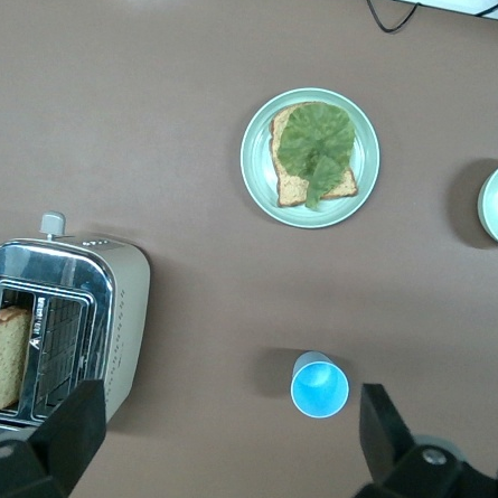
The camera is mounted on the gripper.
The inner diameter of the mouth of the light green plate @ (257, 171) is 187 mm.
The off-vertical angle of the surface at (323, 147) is 86°.
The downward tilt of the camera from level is 87°.
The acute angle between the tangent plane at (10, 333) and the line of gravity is 13°.
